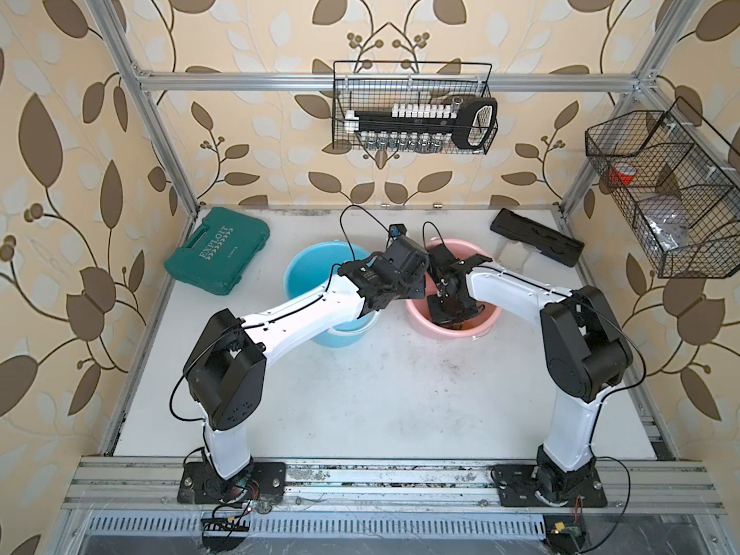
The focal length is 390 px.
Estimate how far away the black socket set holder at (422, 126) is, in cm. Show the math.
Opposite edges: (421, 149), (422, 103)
True span: about 10.4 cm
Apparent span = sqrt((422 - 421)^2 + (149 - 103)^2) = 46 px
Depth = focal length * true span / apparent span = 390 * 10.4 / 46 = 88.2 cm
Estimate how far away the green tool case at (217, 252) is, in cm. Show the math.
Opposite edges: (190, 285), (244, 218)
True span: about 24.7 cm
Apparent span = sqrt((244 - 190)^2 + (285 - 218)^2) = 86 px
Depth = focal length * true span / apparent span = 390 * 24.7 / 86 = 112.0 cm
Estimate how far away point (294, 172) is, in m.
1.158
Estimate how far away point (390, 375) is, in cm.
89.9
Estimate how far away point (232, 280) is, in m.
1.019
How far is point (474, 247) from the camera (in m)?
0.862
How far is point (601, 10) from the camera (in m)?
0.830
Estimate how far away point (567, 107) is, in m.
1.002
